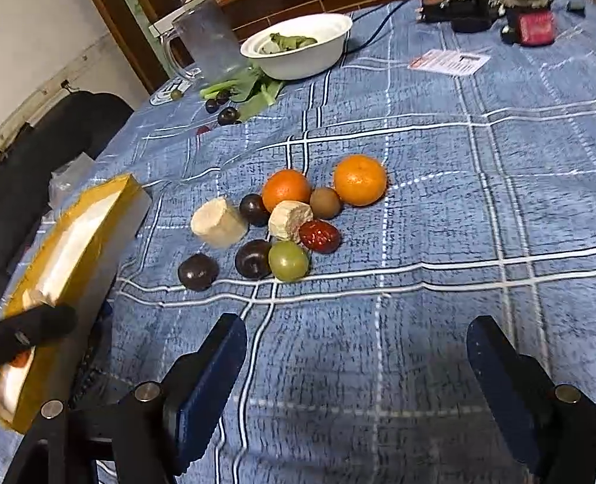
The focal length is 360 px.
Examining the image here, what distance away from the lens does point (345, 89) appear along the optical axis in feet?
1.229

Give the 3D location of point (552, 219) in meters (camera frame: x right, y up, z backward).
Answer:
(0.144, 0.011, -0.168)

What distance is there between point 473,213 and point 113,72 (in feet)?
6.258

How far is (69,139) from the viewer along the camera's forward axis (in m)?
1.165

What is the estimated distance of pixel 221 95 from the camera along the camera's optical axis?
1.640 feet

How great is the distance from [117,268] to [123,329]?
98mm

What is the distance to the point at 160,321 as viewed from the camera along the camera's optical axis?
10.43 inches

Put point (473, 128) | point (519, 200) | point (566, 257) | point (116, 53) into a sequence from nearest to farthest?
point (566, 257), point (519, 200), point (473, 128), point (116, 53)

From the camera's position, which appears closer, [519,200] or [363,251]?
[519,200]

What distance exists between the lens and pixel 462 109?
272 mm

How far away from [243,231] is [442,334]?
17.4cm

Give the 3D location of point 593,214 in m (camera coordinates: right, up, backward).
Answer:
(0.162, 0.013, -0.150)

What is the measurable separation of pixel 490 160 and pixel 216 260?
0.719 feet

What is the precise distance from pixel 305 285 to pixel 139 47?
66.68 inches

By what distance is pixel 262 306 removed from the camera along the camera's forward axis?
9.04 inches

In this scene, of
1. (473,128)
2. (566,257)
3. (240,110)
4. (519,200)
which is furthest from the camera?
(240,110)

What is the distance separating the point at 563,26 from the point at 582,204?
1.014 feet

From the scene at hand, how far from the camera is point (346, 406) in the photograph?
0.534 ft

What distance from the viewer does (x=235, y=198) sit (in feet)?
1.062

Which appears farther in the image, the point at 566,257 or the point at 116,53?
the point at 116,53

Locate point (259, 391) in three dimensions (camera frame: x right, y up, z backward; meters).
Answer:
(-0.023, -0.083, -0.188)

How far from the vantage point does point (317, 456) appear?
0.152 meters

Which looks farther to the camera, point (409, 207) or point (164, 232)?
point (164, 232)
